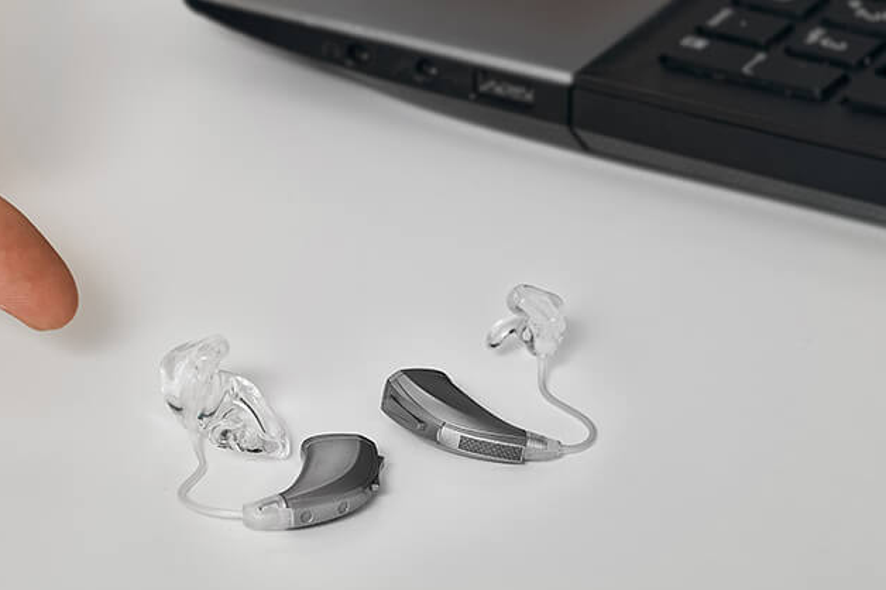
From the image, the width of the gray hearing aid housing at pixel (459,419) is estimated at 1 cm.
In this image, the depth of the gray hearing aid housing at pixel (459,419) is roughly 39 cm.
In the real world, the longest dimension of the gray hearing aid housing at pixel (459,419) is about 3 cm.
